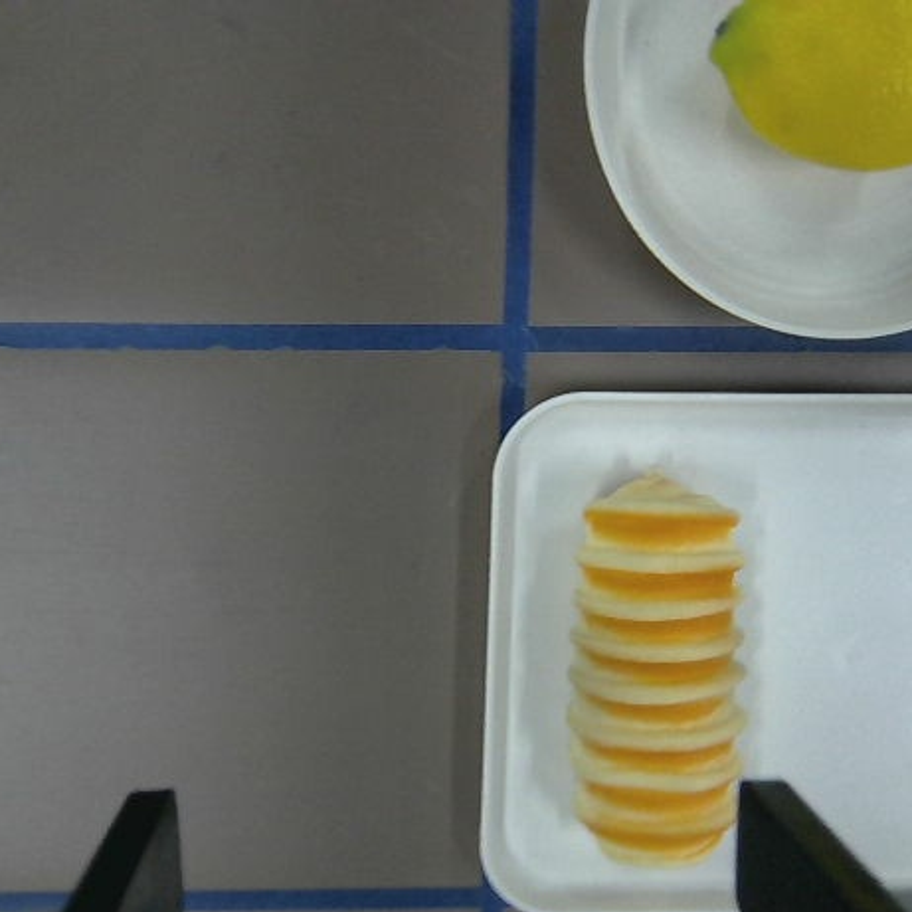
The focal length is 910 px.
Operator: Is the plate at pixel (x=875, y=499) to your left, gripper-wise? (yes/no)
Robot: no
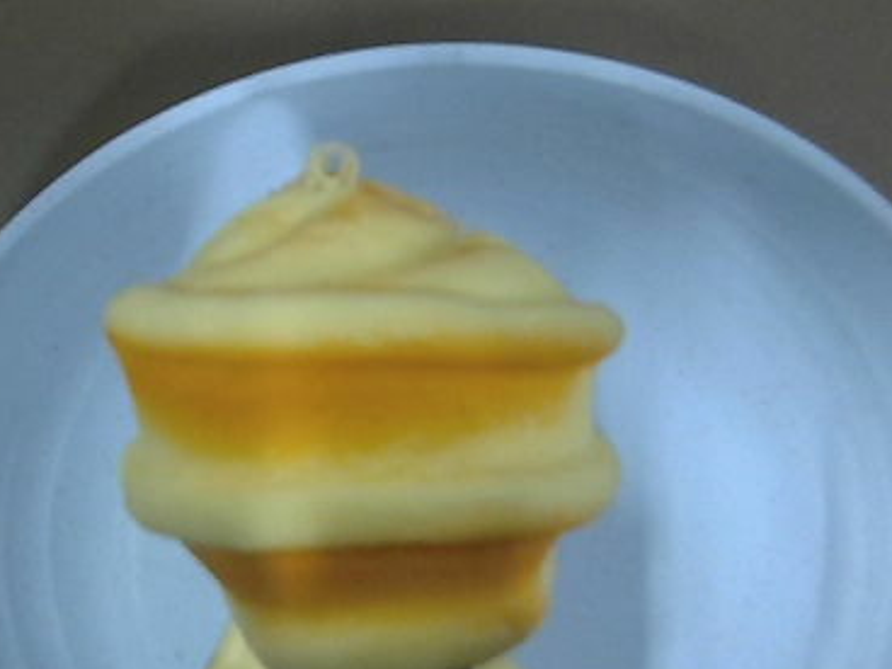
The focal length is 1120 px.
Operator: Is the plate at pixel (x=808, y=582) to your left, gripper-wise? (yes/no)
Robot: no
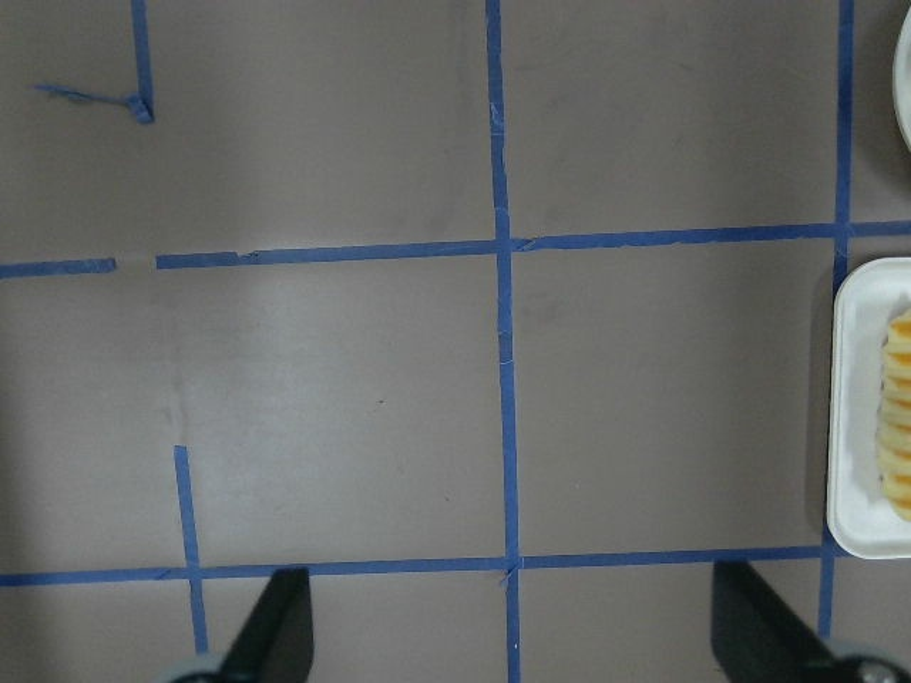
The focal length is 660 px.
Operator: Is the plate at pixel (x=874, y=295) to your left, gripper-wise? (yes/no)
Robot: no
